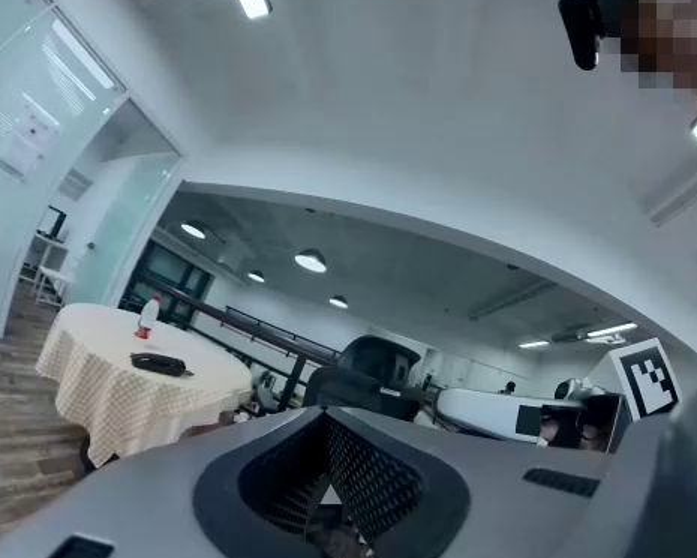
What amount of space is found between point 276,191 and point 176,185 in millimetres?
1305

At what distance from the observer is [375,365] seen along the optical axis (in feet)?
2.579

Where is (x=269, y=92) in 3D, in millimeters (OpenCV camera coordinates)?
(-868, -2228, 2157)

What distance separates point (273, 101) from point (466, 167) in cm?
232.0

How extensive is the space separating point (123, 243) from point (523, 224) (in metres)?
3.654

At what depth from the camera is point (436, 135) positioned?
1.900 m

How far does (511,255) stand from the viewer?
1.573 metres

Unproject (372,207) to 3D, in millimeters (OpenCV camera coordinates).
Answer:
(190, -553, 1728)

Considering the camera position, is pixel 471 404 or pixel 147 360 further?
pixel 147 360

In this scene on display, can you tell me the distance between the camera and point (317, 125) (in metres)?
2.152

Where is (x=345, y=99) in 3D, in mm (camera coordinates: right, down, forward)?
(13, -2032, 2216)

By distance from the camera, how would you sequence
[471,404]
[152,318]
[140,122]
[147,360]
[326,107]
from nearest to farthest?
[471,404], [147,360], [152,318], [140,122], [326,107]

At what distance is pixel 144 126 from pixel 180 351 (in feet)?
7.763

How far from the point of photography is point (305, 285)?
265.64 inches

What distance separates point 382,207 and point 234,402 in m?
1.589

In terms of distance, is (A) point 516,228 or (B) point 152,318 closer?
(B) point 152,318

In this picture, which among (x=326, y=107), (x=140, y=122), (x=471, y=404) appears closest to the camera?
(x=471, y=404)

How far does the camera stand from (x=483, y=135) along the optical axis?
182.7 centimetres

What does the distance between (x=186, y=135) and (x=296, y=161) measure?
1.369m

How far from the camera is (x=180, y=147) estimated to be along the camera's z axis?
1914mm

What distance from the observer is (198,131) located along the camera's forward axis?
2.045m

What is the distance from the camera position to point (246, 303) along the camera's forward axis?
6.617 metres
